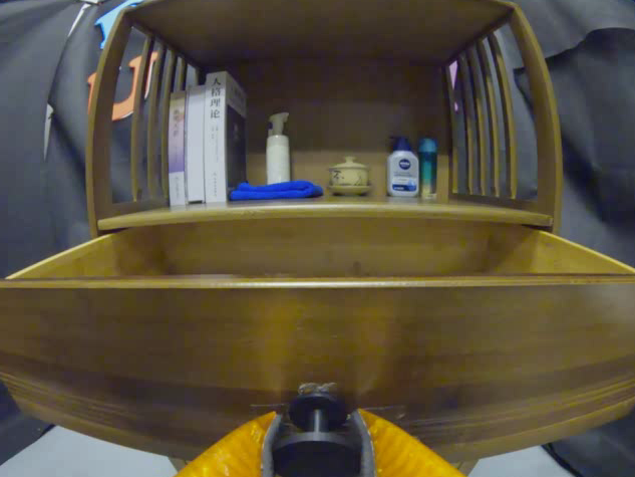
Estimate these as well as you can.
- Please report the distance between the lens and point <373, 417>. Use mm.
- 117 millimeters
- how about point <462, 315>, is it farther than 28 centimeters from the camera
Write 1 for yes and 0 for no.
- 0
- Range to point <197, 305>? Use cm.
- 12.3 centimeters
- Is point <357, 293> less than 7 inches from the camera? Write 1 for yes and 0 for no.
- 1
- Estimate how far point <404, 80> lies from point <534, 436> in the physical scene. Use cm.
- 71.5 centimeters
